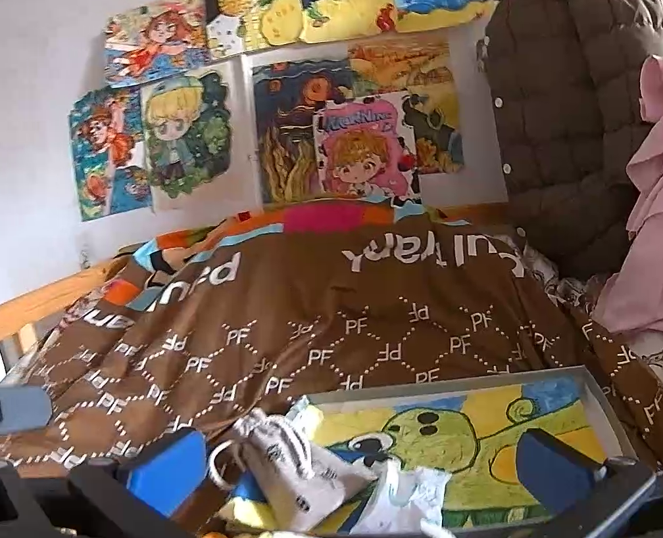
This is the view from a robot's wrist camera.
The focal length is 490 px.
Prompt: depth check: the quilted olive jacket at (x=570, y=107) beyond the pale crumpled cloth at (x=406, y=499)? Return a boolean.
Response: true

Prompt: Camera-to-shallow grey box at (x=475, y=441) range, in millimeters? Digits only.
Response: 478

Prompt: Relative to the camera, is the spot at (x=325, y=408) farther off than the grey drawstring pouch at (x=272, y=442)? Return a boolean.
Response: true

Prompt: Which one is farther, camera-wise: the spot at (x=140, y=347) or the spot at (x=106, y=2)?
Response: spot at (x=106, y=2)

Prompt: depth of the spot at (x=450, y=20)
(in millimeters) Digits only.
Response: 1138

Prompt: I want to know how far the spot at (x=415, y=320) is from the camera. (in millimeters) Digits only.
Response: 680

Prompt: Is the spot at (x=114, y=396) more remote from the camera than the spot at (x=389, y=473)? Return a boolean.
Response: true

